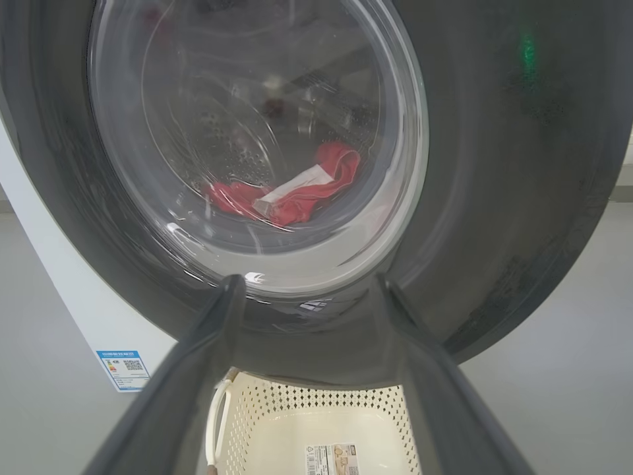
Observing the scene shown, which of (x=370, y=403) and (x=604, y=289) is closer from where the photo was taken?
(x=370, y=403)

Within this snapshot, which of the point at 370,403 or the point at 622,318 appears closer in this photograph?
the point at 370,403

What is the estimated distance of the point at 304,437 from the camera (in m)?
0.52

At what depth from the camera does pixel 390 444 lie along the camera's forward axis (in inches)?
20.06

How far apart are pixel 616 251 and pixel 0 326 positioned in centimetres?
164.0

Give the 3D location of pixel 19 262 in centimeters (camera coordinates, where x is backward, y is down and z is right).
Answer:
(-92.3, 7.6, -90.3)

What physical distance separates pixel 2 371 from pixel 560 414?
1.07 m

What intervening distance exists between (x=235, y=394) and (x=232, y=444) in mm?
62

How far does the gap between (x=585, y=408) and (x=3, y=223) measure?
1734 mm

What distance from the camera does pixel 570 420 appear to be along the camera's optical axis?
21.22 inches

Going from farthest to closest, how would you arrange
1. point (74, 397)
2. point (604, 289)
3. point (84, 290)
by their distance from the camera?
1. point (604, 289)
2. point (74, 397)
3. point (84, 290)

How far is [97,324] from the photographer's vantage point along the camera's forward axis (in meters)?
0.47

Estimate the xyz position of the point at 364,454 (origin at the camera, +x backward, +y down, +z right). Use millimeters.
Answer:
(-498, 333, 73)

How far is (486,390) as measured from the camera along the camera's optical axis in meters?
0.59

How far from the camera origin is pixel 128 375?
1.783 feet

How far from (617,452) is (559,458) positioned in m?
0.10

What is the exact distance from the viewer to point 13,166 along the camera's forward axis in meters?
0.32

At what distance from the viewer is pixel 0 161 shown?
316mm

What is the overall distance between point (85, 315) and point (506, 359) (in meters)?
0.75

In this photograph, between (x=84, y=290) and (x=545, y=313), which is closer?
(x=84, y=290)

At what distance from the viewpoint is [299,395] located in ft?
1.79

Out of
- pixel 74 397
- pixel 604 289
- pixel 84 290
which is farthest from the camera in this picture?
pixel 604 289

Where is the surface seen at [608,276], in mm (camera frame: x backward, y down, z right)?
(-843, 101, 763)
